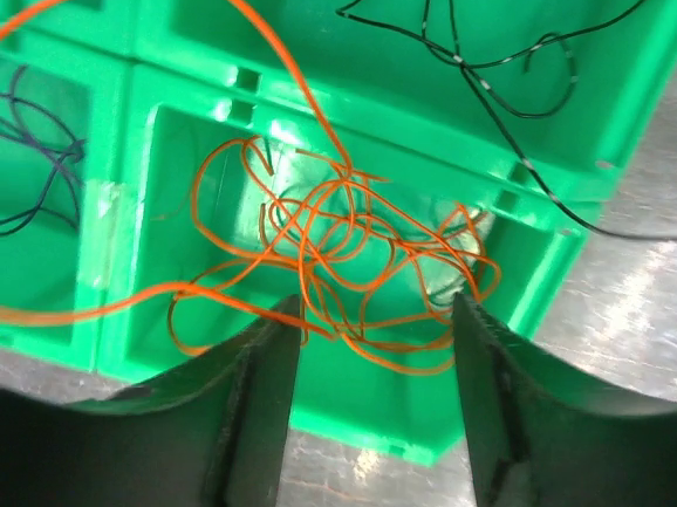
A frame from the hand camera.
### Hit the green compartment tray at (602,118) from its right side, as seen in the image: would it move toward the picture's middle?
yes

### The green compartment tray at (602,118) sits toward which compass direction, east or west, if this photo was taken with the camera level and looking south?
west

